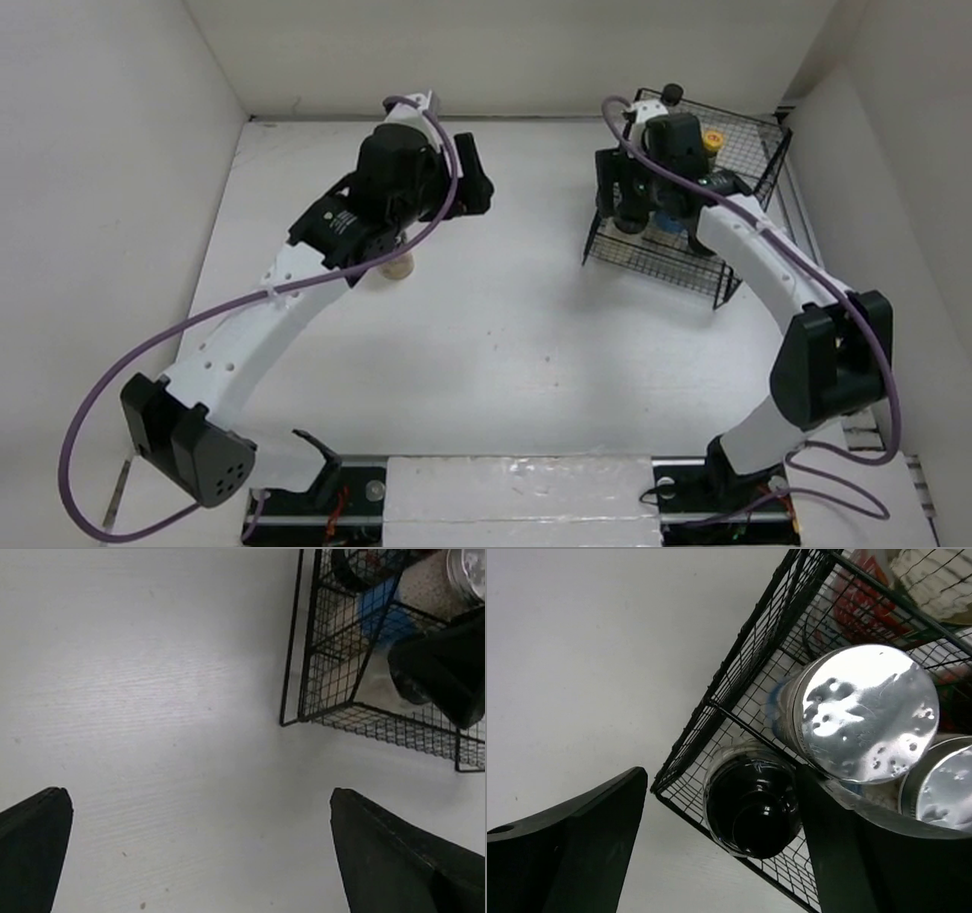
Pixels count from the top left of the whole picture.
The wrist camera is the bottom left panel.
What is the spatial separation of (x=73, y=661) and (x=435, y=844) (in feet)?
1.23

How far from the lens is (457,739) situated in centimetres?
58.7

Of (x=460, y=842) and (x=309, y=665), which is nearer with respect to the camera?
(x=309, y=665)

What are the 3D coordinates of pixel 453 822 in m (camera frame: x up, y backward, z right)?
(-0.107, -0.567, 0.245)

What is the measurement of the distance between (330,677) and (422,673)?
191 mm

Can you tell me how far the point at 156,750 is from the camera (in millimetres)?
431

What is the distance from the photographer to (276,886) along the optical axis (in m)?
0.46

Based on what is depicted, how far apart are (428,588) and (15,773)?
359 millimetres

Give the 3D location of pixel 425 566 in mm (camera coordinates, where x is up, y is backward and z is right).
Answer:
(130, -391, 144)

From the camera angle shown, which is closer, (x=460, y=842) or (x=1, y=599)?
(x=1, y=599)

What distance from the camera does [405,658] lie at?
33.3 cm

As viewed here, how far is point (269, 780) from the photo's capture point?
474mm

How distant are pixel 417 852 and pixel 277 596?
1.492 feet

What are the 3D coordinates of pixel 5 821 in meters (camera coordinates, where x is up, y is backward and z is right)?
(-0.021, -0.108, -0.055)

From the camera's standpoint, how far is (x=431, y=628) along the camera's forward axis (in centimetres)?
39.9

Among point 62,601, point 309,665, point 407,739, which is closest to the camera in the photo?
point 62,601

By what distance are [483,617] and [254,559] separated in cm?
29.3

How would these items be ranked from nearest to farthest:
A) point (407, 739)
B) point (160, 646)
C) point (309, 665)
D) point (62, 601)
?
1. point (62, 601)
2. point (160, 646)
3. point (309, 665)
4. point (407, 739)

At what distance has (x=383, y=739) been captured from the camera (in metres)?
0.53

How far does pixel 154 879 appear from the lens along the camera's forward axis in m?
0.41

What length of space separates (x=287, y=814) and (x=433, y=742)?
0.696 ft

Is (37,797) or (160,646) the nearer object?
(37,797)

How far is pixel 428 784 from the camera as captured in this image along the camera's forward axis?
0.56 meters
